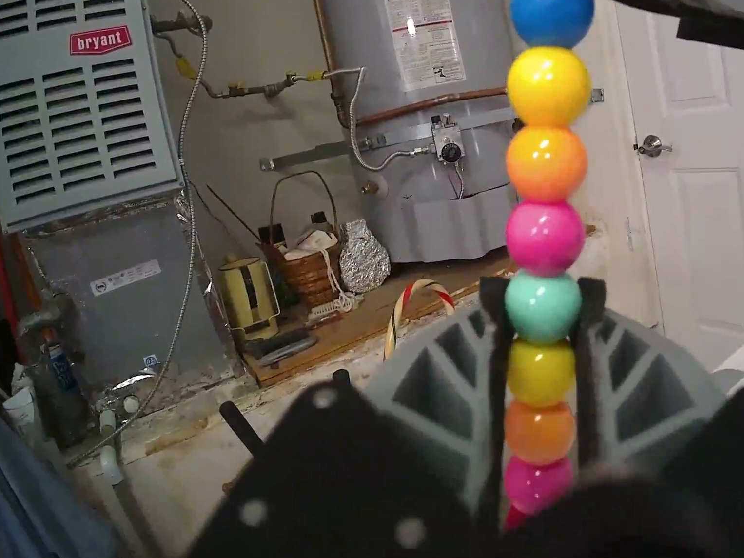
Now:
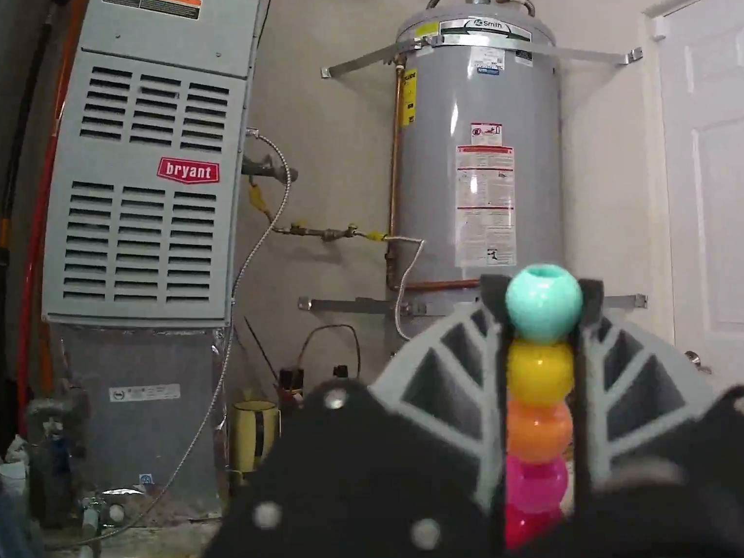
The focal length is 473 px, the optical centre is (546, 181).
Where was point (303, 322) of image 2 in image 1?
[268, 180]
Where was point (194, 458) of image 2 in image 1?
[192, 326]
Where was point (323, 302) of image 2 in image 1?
[283, 159]
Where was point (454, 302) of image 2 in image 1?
[410, 130]
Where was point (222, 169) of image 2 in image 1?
[131, 29]
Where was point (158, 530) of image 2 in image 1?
[175, 407]
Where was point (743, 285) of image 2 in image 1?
[695, 59]
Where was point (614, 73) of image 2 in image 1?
out of view
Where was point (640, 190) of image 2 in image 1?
out of view
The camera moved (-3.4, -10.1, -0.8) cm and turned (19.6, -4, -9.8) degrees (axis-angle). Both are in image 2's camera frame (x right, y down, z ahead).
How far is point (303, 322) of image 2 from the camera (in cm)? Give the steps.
Same point in image 1: (268, 180)
Lens distortion: too large to triangulate
Depth by eye ≈ 159.0 cm
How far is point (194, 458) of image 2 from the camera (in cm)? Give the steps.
Same point in image 1: (192, 326)
Lens distortion: too large to triangulate
Depth by eye ≈ 89.5 cm
